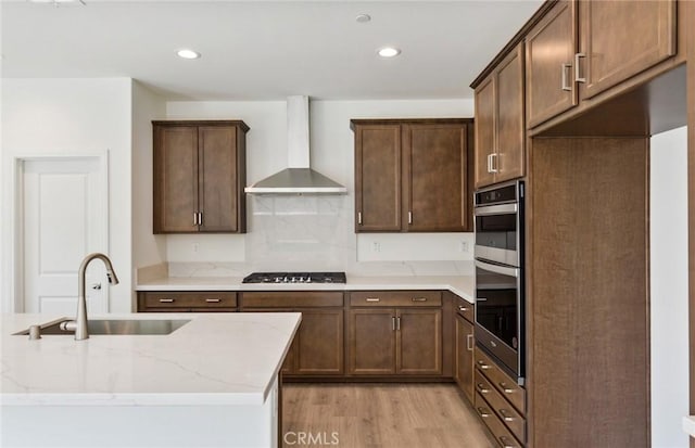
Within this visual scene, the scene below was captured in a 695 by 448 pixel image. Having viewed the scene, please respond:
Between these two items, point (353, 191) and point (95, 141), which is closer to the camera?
point (95, 141)

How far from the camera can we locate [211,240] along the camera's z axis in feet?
14.3

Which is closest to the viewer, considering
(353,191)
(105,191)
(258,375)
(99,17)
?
(258,375)

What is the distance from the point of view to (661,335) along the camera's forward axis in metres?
2.01

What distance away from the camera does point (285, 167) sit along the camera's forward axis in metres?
4.38

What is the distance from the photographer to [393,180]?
3996mm

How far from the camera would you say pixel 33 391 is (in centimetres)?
130

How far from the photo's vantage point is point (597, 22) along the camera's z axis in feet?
5.01

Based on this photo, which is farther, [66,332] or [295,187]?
[295,187]

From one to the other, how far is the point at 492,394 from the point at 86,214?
3468 millimetres

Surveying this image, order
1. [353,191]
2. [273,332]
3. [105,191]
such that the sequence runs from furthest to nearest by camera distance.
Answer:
1. [353,191]
2. [105,191]
3. [273,332]

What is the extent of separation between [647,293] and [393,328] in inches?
79.7

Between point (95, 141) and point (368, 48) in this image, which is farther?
point (95, 141)

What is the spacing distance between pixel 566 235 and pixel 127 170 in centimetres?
330

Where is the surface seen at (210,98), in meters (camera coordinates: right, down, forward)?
(-1.32, -1.21, 4.23)

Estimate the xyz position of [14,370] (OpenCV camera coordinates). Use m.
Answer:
(-1.11, 0.49, 1.48)

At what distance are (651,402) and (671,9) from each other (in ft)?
5.81

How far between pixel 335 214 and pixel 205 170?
1.27 meters

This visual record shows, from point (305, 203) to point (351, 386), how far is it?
1753mm

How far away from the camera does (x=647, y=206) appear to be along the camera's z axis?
2.05m

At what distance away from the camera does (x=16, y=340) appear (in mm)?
1865

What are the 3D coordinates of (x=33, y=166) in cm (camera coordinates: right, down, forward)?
(-267, -49, 376)

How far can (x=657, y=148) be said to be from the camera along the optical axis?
2.02 meters
